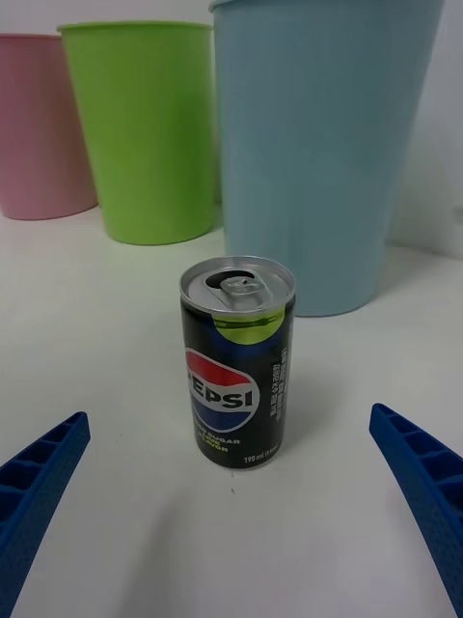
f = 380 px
Q1. Which is nearer to us in this shot, the light blue bin located at (318,145) or the lime green bin located at (144,130)?
(A) the light blue bin
(B) the lime green bin
A1. A

Q2. Distance of the pink bin located at (39,126) from the lens?
(A) 294 millimeters
(B) 107 millimeters
(C) 177 millimeters
(D) 487 millimeters
A2. D

Q3. Would the small black aluminum can go between two walls 35 millimeters apart?
(A) No
(B) Yes
A3. A

